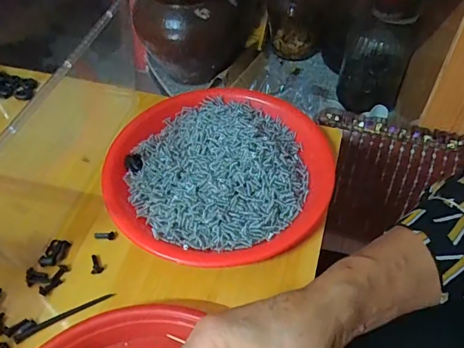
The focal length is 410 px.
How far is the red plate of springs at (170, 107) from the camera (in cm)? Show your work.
Edges: (101, 177), (335, 177)
True span ≈ 24.0 cm
Apparent span = 335 - 101 = 234 px
Depth = focal length · true span / apparent span = 410 · 24.0 / 234 = 42.1 cm
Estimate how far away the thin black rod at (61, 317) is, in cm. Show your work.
Edges: (14, 341), (109, 293)
True span ≈ 9.0 cm
Apparent span = √((109 - 14)² + (341 - 293)²) = 106 px
Depth = focal length · true span / apparent span = 410 · 9.0 / 106 = 34.8 cm
